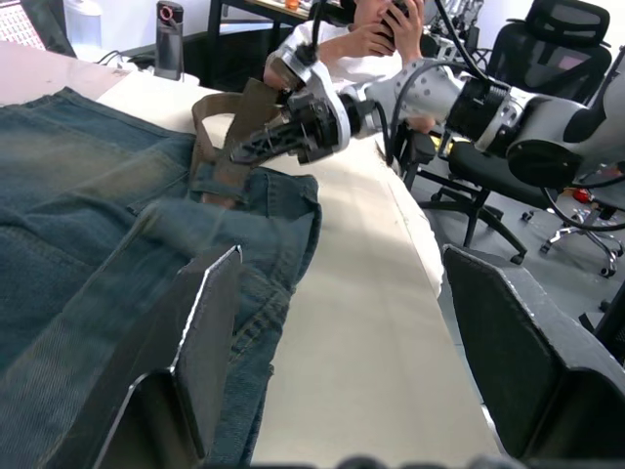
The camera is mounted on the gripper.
<question>what depth is the surface at (134,82) at
I need it in cm. Just the number.</question>
<answer>57.3</answer>
<question>What distance is the surface at (367,261) from the camera at? I need it in cm. Just the number.</question>
<answer>36.9</answer>
<question>Depth comparison between the surface at (75,161) and the surface at (238,447): which is farther?</question>
<answer>surface at (75,161)</answer>
<question>Based on this photo, what's the distance between the surface at (294,148) and the surface at (71,171)? I need it in cm. Just the number.</question>
<answer>20.4</answer>
<question>Determine the distance from the surface at (367,261) to the surface at (292,269). I need it in cm. Just the number.</question>
<answer>10.2</answer>
